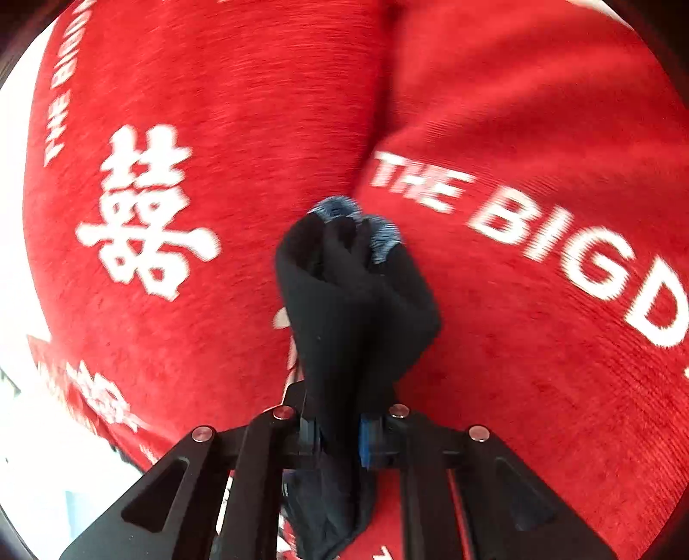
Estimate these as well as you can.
Tell me by how much pixel 120,246 is farther from the camera than pixel 470,439. (in centimeters) Digits only.

15.7

Tell me whether pixel 474,437 is closer to the camera than pixel 342,123. (Y/N)

Y

How far is pixel 120,246 away from pixel 181,184? (in centimeters) Digits only.

12.0

Can you estimate how far pixel 184,321 is from pixel 474,437? (in centimeters) Digits only.

30.1

I'd like the distance from the camera to pixel 202,249. (in centimeters) Digits only.

23.1

Range to pixel 184,321? (in centimeters) Digits only.

26.3

Are the camera and pixel 181,184 separated by more than 10 cm? (Y/N)

Y

